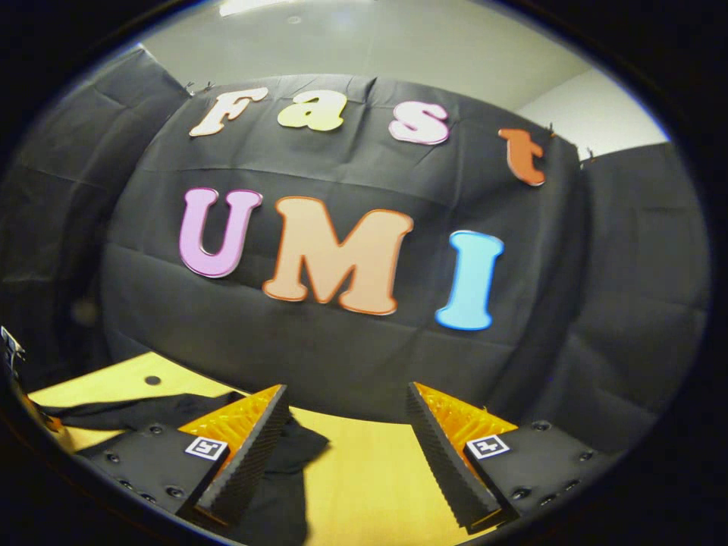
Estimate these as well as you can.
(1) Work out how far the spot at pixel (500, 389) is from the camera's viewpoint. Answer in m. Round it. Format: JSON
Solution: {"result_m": 0.63}
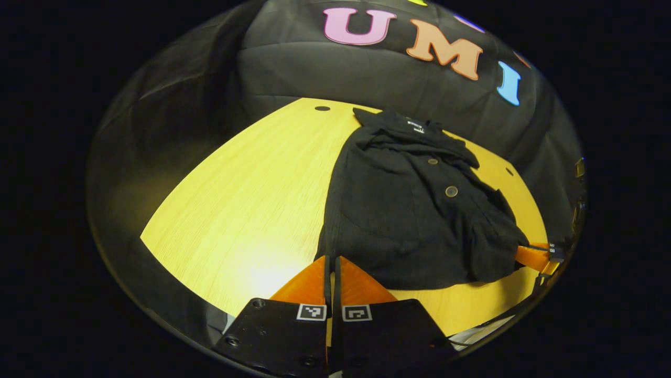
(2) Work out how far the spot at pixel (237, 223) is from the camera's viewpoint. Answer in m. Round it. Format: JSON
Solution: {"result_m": 0.19}
